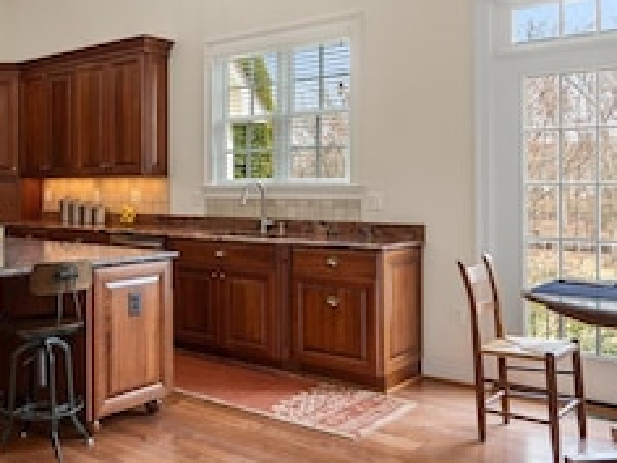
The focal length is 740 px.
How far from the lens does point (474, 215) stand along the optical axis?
15.9 feet

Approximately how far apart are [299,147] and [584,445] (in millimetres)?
2628

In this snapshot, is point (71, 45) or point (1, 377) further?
point (71, 45)

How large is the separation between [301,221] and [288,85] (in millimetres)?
1016

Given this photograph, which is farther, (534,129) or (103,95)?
(103,95)

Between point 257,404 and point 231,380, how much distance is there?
51cm

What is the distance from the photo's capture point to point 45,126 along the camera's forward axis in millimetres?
6793

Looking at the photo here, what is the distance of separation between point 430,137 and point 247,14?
1.75 meters

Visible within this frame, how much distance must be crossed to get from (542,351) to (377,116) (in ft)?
6.32

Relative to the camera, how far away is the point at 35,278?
3148 millimetres

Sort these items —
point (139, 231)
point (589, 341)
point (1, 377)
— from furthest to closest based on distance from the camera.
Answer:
1. point (139, 231)
2. point (589, 341)
3. point (1, 377)

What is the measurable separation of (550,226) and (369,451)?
1871 millimetres

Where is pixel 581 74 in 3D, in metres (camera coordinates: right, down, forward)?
(1.48, -0.92, 4.58)

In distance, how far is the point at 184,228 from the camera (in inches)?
240

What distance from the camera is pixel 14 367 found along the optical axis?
11.4 ft

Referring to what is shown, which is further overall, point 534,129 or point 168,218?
point 168,218

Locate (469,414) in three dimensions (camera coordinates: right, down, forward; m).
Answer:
(0.79, 0.95, 4.38)

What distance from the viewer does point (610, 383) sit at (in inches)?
182

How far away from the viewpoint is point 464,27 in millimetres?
4774

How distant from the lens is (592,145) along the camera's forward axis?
181 inches

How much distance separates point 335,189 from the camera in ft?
17.6

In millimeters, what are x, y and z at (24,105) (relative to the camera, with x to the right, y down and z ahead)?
(-2874, -1265, 7038)

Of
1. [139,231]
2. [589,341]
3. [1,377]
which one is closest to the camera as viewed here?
[1,377]
